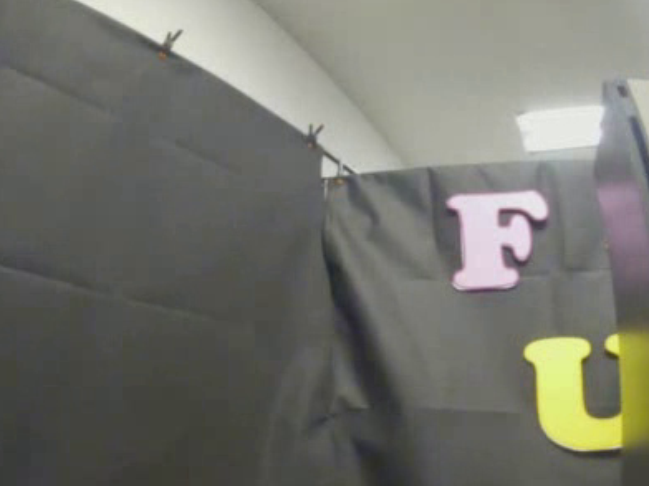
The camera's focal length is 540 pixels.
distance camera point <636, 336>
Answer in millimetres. 635 millimetres
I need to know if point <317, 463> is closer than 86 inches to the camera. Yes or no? yes
